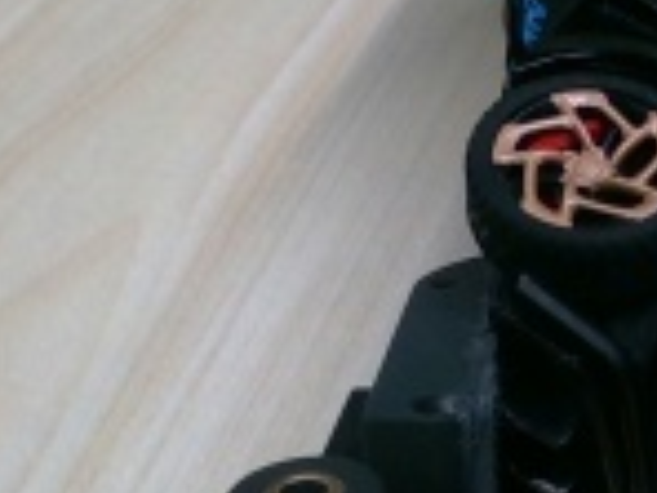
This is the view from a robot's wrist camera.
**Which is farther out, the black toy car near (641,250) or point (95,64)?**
Point (95,64)

